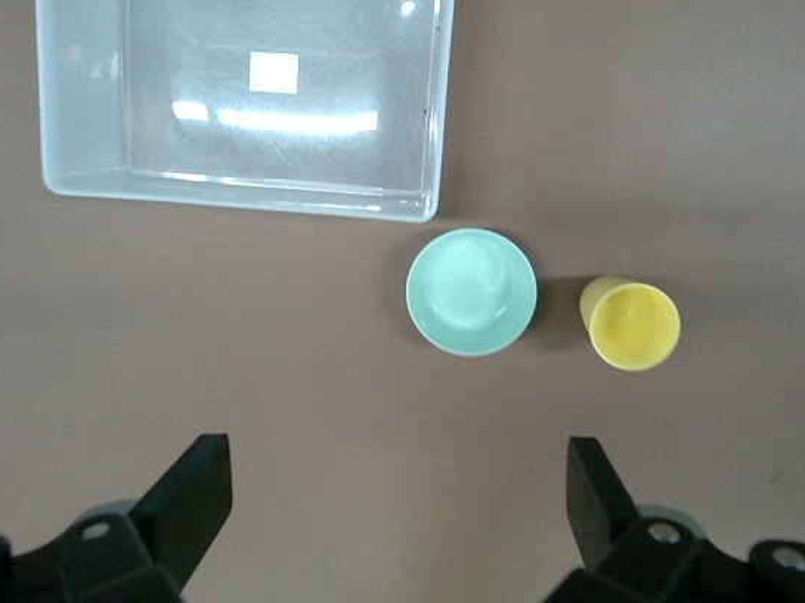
Prompt: Would it be wrong to say the yellow cup near (634, 324) is in the left half of the picture?
Response: yes

Prompt: Would tapping the yellow cup near (634, 324) from the right move it closer to the middle of the image?
Response: yes

